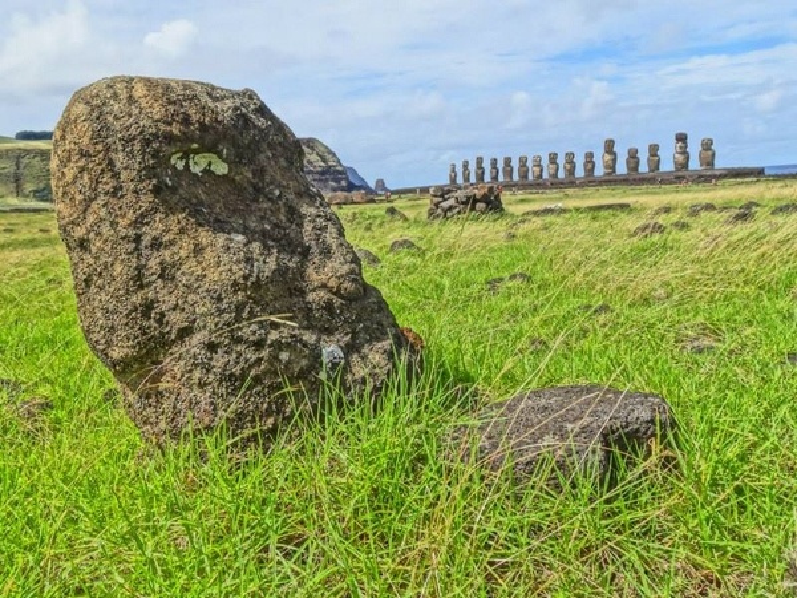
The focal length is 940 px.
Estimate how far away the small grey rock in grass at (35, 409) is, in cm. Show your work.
Edges: (17, 408), (53, 408)
Physical size ≈ 18.3 cm
Apparent size = 53 − 17 = 36 px
Distance from the camera = focal length × physical size / apparent size = 940 × 18.3 / 36 = 477.8 cm
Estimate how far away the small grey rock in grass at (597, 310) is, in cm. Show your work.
Edges: (578, 311), (612, 308)
Physical size ≈ 25.5 cm
Apparent size = √((612 − 578)² + (311 − 308)²) = 34 px
Distance from the camera = focal length × physical size / apparent size = 940 × 25.5 / 34 = 705.0 cm
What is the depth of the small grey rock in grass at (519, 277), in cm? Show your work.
Edges: (508, 276), (531, 277)
Physical size ≈ 22.4 cm
Apparent size = √((531 − 508)² + (277 − 276)²) = 23 px
Distance from the camera = focal length × physical size / apparent size = 940 × 22.4 / 23 = 915.5 cm
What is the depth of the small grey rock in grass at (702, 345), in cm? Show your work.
Edges: (683, 347), (717, 344)
Physical size ≈ 20.5 cm
Apparent size = √((717 − 683)² + (347 − 344)²) = 34 px
Distance from the camera = focal length × physical size / apparent size = 940 × 20.5 / 34 = 566.8 cm
